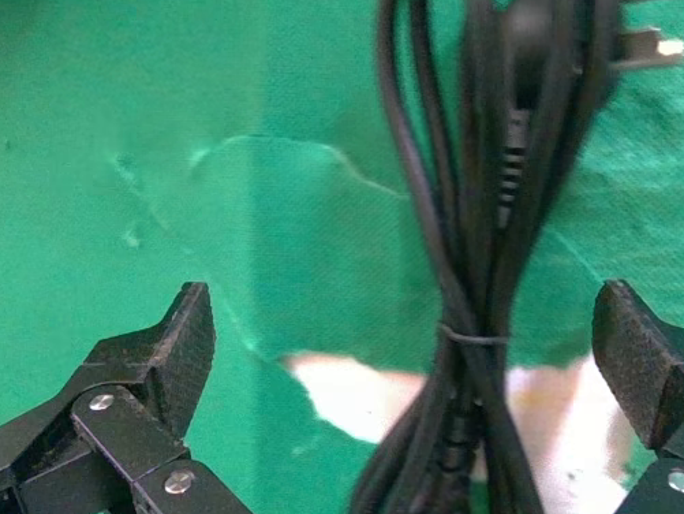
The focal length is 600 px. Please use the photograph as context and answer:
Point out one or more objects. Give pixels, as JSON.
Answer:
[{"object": "power cord", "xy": [477, 193]}]

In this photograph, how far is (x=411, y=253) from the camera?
0.711 feet

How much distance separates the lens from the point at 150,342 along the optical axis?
0.418ft

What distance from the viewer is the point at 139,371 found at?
0.383 ft

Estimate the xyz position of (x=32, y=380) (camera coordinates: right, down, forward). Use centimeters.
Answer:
(-14.4, 5.8, 28.1)

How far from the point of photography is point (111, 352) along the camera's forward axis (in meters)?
0.124

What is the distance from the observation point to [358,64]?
21.4 cm

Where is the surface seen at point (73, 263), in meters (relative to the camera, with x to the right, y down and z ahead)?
(-0.118, 0.003, 0.266)

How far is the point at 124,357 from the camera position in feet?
0.401

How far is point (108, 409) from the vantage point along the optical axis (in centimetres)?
10.5

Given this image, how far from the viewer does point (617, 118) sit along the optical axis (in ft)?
0.626
